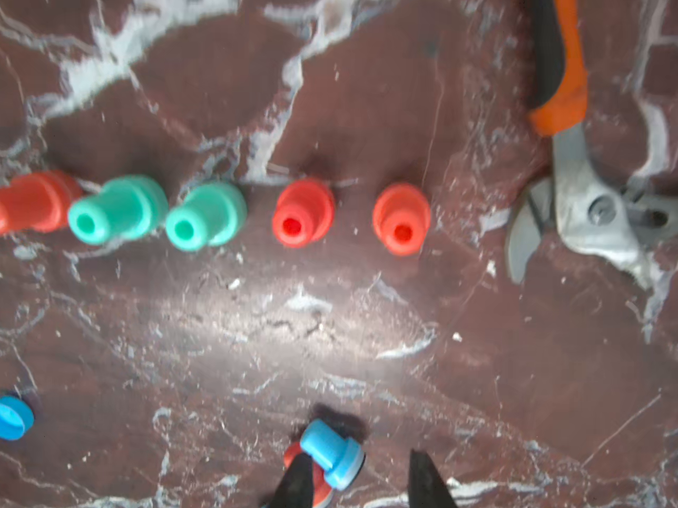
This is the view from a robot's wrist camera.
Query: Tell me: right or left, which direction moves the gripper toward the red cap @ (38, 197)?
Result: Left.
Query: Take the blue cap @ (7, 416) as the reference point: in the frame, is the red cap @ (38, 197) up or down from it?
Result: Up.
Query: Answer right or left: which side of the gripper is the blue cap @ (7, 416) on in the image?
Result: Left.
